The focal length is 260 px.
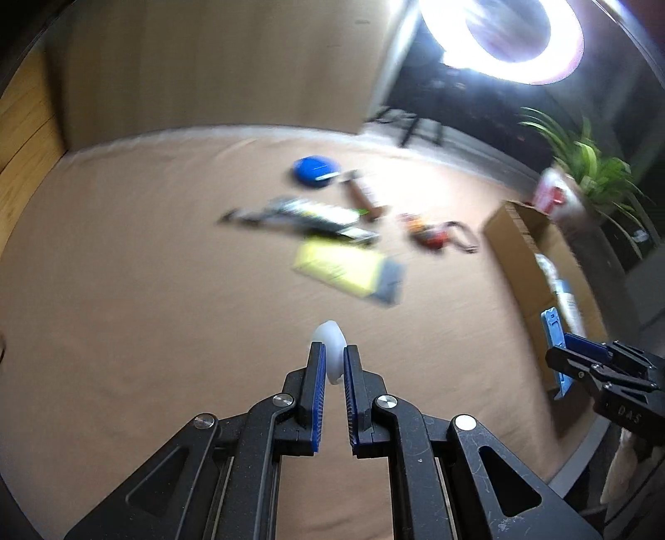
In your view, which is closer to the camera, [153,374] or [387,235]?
[153,374]

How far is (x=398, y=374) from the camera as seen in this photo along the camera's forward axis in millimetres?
192

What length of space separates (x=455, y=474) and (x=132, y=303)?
9.13 inches

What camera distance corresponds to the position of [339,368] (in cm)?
12.2

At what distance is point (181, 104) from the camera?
26.8cm

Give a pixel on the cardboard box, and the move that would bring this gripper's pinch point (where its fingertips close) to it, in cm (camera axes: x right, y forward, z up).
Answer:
(515, 232), offset (23.4, 13.4, 10.1)

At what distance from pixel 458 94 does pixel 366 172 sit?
0.434m

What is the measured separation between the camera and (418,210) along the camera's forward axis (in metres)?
0.310

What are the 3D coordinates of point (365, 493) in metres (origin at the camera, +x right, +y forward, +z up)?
(0.022, 0.137, -0.150)

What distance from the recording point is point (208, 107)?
290mm

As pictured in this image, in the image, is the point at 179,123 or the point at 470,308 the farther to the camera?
the point at 179,123

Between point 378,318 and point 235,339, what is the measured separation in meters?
0.117

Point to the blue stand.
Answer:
(555, 337)

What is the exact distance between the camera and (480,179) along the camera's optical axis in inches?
17.50

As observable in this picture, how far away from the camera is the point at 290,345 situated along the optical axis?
7.25 inches

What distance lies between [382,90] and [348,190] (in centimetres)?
31.3

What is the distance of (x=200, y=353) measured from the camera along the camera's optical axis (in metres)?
0.162

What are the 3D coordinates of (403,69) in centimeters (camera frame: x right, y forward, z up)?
(14.1, 37.3, 43.8)

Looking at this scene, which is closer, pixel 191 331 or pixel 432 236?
pixel 191 331
